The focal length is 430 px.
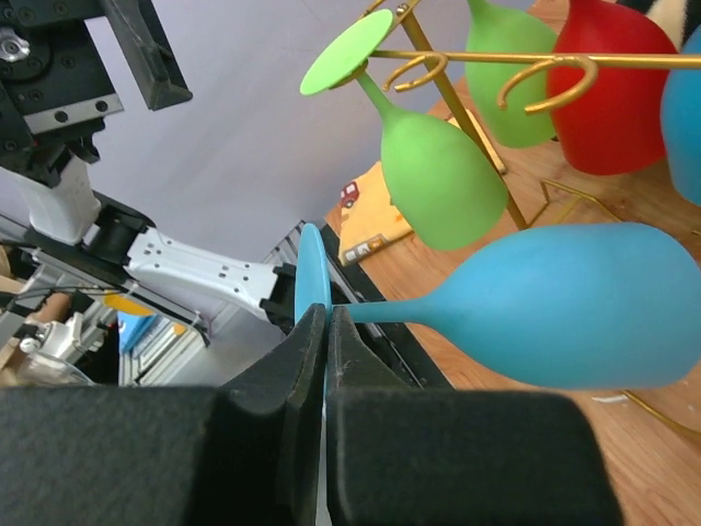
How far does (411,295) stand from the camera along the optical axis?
591 mm

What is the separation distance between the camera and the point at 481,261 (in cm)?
18.9

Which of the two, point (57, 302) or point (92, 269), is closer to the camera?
point (92, 269)

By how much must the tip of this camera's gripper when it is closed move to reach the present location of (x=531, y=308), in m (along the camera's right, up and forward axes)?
(0.080, 0.000, 0.021)

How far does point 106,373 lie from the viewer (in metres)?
1.151

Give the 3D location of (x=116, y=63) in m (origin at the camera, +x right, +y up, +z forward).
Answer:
(-0.332, 0.284, 0.607)

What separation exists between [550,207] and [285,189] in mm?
479

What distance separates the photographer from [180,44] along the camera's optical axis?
624 mm

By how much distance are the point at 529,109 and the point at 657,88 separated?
0.170 meters

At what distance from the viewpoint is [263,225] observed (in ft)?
2.766

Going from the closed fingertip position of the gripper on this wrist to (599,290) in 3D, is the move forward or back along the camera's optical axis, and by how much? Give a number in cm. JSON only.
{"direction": "forward", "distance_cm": 2.0}

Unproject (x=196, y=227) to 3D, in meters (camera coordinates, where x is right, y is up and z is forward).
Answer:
(-0.278, 0.061, 0.785)

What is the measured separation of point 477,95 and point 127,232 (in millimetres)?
440

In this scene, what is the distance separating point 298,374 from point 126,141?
0.710m

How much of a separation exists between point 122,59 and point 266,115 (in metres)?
0.225

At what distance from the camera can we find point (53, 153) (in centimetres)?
34.2

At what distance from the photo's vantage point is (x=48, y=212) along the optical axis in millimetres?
444

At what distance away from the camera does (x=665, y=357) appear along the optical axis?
0.571ft

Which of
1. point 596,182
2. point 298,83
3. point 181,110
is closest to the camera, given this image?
point 596,182

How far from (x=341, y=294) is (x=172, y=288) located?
36.0 centimetres

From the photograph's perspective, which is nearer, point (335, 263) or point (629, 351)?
point (629, 351)

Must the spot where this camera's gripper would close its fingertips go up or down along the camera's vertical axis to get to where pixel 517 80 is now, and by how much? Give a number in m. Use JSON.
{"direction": "up", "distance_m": 0.091}

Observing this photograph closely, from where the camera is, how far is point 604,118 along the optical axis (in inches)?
10.74

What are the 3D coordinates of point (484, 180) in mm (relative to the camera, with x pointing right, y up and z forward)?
(105, 61, 325)

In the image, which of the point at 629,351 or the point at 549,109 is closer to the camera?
the point at 549,109

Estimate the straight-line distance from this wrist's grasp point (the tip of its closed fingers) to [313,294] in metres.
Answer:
0.020

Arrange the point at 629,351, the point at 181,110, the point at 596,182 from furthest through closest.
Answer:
1. the point at 181,110
2. the point at 596,182
3. the point at 629,351
